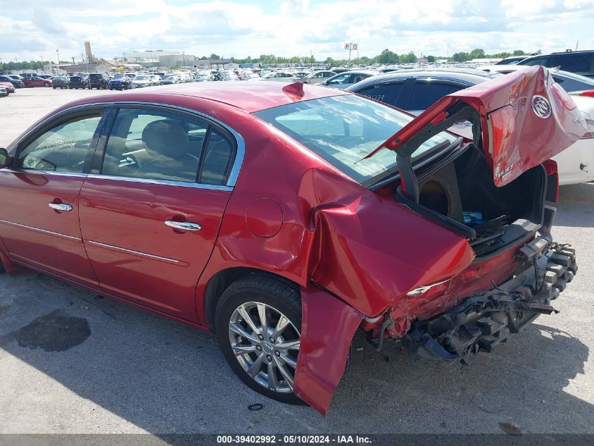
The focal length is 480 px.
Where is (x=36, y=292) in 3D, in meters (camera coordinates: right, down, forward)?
(-2.29, 0.61, 4.19)

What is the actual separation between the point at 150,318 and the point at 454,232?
2.50 metres

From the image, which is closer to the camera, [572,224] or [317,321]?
[317,321]

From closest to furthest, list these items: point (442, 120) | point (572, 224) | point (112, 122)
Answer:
point (442, 120) < point (112, 122) < point (572, 224)

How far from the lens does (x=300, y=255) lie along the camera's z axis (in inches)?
93.3

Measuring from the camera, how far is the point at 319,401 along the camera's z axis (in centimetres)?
240

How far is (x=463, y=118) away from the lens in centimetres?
221

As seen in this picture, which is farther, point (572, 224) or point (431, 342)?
point (572, 224)

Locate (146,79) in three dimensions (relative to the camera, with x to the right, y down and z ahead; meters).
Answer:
(-13.78, -13.17, 43.76)

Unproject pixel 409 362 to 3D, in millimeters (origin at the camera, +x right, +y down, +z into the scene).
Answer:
(734, 905, 3099)

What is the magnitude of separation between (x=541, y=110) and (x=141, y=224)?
234 centimetres

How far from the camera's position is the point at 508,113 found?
7.24 ft

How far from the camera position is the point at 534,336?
3315 mm

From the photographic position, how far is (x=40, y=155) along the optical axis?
12.3 feet

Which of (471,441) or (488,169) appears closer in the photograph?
(471,441)

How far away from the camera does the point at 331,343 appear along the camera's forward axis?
233cm

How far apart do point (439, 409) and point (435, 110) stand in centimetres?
164

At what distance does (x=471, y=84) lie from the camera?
6.00 metres

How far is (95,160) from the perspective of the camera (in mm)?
3290

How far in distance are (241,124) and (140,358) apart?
172cm

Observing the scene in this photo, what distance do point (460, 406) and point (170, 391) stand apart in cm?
170

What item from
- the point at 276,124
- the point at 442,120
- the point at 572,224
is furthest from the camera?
the point at 572,224

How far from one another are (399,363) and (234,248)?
1.36m
